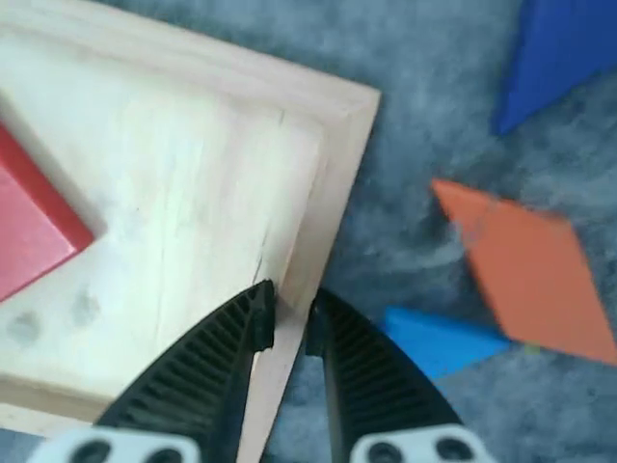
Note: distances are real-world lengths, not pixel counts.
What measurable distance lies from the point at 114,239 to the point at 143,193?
0.053 feet

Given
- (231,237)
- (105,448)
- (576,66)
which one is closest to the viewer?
(105,448)

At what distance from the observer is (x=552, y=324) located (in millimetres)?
114

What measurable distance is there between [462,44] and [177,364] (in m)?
0.095

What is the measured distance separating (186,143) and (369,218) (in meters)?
0.050

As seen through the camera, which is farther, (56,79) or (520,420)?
(520,420)

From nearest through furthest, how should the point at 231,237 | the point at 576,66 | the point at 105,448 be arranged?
the point at 105,448 < the point at 576,66 < the point at 231,237

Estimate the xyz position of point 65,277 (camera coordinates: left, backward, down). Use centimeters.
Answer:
(7.0, -12.0, 1.3)

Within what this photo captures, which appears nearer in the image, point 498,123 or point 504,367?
point 498,123

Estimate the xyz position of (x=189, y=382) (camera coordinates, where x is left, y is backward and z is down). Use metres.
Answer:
(0.026, -0.088, 0.030)

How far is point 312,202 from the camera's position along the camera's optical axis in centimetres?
10.7

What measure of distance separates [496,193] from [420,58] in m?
0.038

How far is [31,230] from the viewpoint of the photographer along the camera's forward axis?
0.349ft

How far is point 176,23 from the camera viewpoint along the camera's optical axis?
10.0 cm

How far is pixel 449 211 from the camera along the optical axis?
4.17 inches

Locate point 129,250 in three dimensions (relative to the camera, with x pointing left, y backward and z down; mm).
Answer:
(51, -118, 5)

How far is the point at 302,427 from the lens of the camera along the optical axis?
0.137 meters

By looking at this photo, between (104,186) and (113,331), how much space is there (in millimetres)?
45

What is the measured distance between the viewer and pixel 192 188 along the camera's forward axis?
0.363 ft

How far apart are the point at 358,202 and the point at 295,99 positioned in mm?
31

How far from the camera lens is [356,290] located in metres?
0.121

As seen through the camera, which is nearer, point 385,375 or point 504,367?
point 385,375

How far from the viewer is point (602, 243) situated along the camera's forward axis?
4.53 inches
